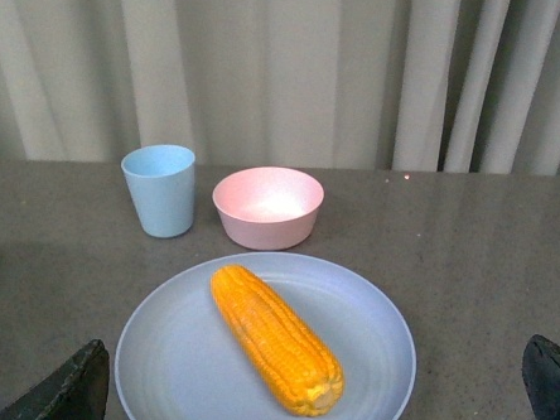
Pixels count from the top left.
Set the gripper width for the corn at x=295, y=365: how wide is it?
Best guess: 0.047 m.

